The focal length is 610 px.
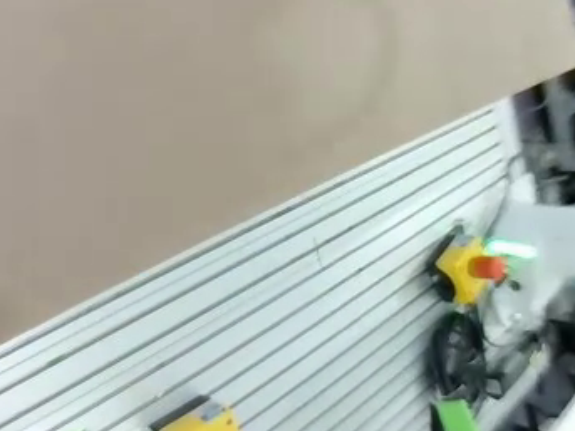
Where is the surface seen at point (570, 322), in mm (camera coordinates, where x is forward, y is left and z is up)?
(2929, -1492, -539)

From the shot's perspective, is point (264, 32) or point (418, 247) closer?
point (264, 32)

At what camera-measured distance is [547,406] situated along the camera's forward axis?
277.5 centimetres

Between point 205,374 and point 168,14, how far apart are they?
39.0 centimetres

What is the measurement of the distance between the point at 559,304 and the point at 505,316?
2179 millimetres

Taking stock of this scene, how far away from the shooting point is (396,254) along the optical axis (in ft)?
2.800

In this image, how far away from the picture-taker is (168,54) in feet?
1.516

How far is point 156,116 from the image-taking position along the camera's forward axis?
45.8 centimetres

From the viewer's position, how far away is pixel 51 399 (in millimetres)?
541

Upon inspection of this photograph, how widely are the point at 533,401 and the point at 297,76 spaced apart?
8.834 feet

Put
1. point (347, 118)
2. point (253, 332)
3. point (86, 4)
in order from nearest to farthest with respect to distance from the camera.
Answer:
point (86, 4)
point (347, 118)
point (253, 332)

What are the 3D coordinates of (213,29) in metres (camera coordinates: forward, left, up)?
(0.488, 0.060, 0.155)

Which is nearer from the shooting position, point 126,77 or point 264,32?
point 126,77

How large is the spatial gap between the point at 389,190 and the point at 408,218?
0.057 metres

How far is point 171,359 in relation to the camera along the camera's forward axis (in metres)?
0.627

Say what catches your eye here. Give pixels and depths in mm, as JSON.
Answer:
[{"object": "ribbed metal panel", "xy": [304, 301], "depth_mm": 746}]

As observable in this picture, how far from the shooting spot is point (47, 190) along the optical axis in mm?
403

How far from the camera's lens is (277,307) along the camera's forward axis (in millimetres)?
720
